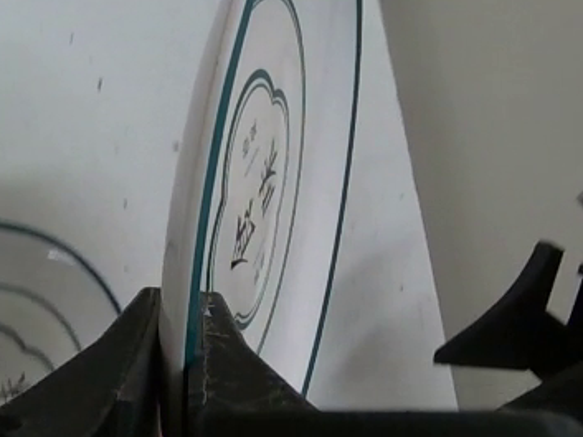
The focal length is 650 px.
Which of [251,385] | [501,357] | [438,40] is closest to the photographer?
[251,385]

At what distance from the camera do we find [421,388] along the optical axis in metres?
0.732

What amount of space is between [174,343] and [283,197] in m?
0.119

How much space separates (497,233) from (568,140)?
0.434 feet

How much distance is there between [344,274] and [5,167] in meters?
0.357

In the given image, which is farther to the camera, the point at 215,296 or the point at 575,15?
the point at 575,15

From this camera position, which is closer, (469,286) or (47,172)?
(47,172)

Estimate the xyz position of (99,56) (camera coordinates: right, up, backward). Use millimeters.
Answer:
(-120, 102, -398)

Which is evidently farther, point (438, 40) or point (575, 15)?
point (438, 40)

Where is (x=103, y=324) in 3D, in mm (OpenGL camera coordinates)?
(-111, -63, -373)

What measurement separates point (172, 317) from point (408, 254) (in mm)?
656

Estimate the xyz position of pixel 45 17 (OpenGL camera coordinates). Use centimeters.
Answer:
(-14.4, 11.8, -36.6)

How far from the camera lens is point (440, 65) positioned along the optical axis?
2.709ft

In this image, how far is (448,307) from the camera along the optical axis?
83.1cm

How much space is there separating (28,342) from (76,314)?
0.114 feet

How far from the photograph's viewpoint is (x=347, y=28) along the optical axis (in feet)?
0.764

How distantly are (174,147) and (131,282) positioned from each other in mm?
103

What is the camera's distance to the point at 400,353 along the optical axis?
69.4 centimetres

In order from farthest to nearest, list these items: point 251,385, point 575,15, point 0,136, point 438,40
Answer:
point 438,40
point 575,15
point 0,136
point 251,385

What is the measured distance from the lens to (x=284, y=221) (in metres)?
0.227

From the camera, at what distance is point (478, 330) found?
0.506m

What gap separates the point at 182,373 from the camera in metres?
0.096

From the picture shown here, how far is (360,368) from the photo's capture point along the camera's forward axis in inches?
24.42
